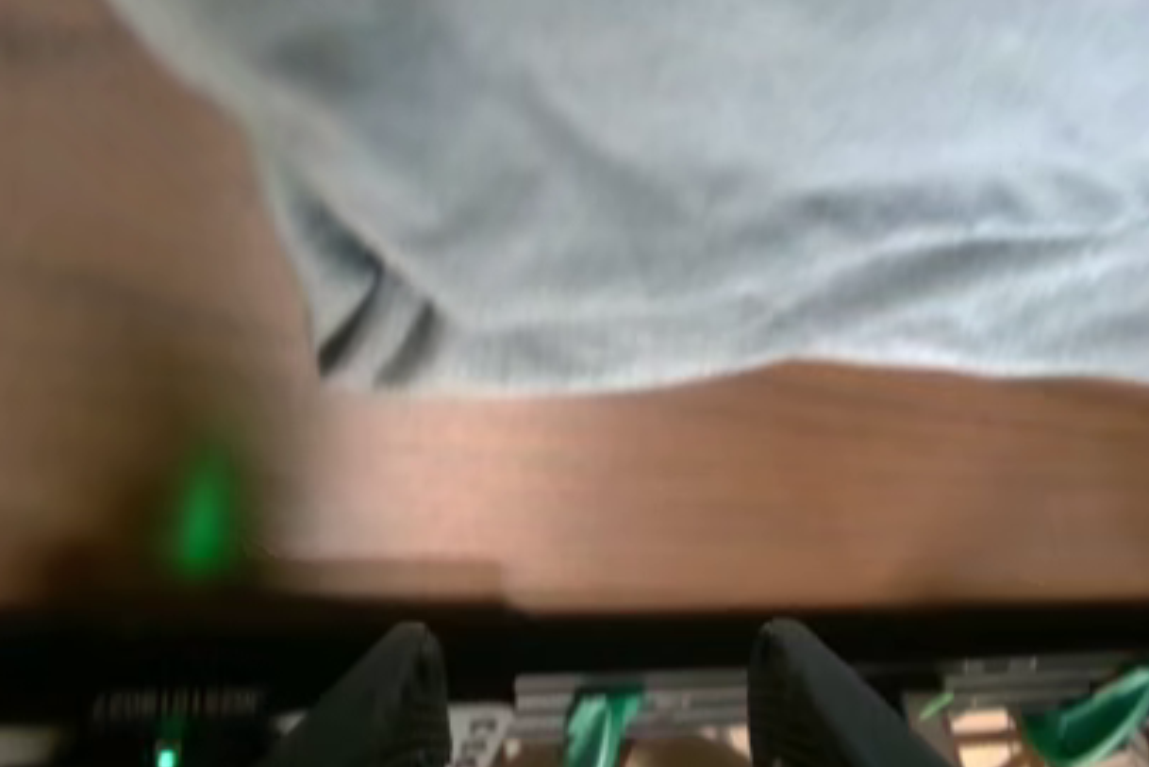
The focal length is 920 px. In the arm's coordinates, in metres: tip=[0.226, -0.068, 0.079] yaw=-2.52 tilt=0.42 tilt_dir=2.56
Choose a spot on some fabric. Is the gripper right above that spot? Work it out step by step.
Fabric: pixel (991, 103)
Where the gripper would land: (509, 133)
Offset right in the image ≈ 0.085 m
Offset up in the image ≈ 0.000 m
Image right, in the arm's axes = (cos(yaw), sin(yaw)) = (cos(-2.52), sin(-2.52)) = (-0.813, -0.582)
Image up, in the arm's axes = (-sin(yaw), cos(yaw)) = (0.582, -0.813)
Move = offset right * image right + offset up * image up = 0.085 * (-0.813, -0.582) + 0.000 * (0.582, -0.813) = (-0.069, -0.049) m
Goal = tip + move = (0.226, -0.068) + (-0.069, -0.049) = (0.157, -0.117) m
Distance to move = sqrt((-0.069)^2 + (-0.049)^2) = 0.085 m
Lined up (within 0.02 m)? 0.085 >= 0.02, so no
